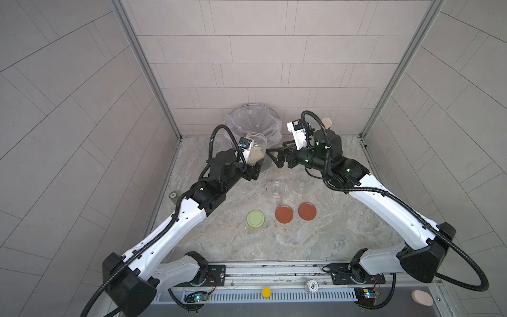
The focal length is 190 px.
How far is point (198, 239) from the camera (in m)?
0.830
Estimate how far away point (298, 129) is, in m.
0.580
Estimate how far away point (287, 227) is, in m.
0.865
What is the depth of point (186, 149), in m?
1.152
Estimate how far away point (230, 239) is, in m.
0.831
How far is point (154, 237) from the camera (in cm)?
42.3
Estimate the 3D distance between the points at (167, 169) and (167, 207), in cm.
27.2
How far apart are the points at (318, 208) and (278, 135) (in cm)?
39.3
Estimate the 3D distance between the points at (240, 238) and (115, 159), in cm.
58.6
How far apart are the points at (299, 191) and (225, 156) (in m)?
0.564
